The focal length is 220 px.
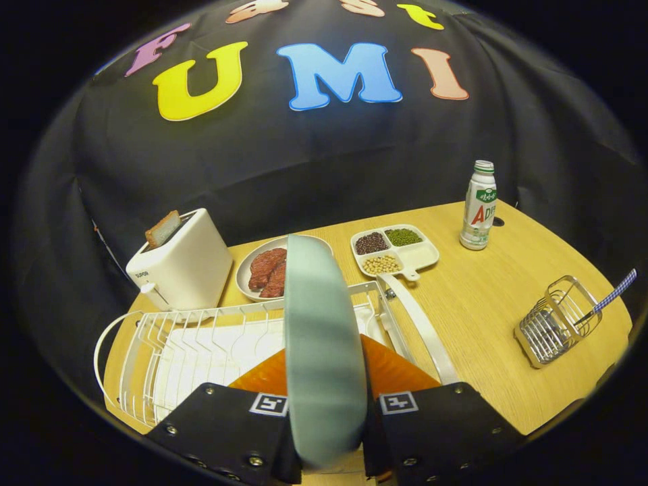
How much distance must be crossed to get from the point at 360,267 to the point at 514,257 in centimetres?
31.7

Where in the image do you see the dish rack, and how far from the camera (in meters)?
(197, 351), 0.272 meters

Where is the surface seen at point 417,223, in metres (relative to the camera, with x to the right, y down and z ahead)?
(0.228, -0.056, 0.506)

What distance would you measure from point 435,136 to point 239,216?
2.197 feet

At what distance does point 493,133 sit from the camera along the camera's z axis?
0.555 m

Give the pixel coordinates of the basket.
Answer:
(554, 320)

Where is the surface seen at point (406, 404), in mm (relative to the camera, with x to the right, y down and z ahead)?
(28, 65, 53)

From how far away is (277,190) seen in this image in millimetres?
586

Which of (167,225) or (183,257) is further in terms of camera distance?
(167,225)

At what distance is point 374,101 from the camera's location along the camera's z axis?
1.637 ft

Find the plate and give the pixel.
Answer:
[322, 337]

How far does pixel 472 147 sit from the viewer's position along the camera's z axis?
0.587 meters

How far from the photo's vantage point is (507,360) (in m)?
0.161

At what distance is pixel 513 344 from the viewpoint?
17.8 cm

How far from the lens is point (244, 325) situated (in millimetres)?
310

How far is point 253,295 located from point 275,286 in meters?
0.047

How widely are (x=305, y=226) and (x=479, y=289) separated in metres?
0.496

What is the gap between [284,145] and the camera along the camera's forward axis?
1.739 feet

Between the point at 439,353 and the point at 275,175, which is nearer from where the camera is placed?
the point at 439,353

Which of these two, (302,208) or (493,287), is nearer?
(493,287)
